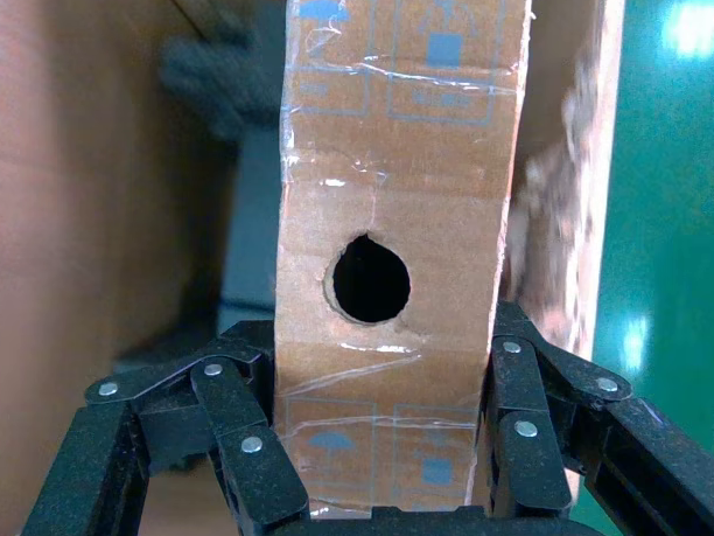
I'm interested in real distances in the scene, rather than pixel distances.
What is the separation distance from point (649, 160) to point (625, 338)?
15.4cm

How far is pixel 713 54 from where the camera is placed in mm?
413

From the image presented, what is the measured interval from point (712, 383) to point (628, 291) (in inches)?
4.62

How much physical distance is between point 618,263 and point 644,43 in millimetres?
182

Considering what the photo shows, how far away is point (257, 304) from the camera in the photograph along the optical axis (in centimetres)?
45.2

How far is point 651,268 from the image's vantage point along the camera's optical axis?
1.424 ft

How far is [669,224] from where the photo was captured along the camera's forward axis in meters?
0.430

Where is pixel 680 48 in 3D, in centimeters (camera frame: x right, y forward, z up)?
(26.7, 41.3, 18.1)

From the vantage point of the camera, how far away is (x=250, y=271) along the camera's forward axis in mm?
448

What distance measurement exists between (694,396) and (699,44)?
302 mm

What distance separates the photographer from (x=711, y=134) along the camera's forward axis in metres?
0.420

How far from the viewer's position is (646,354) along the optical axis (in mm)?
442

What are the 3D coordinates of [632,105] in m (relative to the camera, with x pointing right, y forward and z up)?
(0.230, 0.419, 0.135)

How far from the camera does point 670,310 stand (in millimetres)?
438
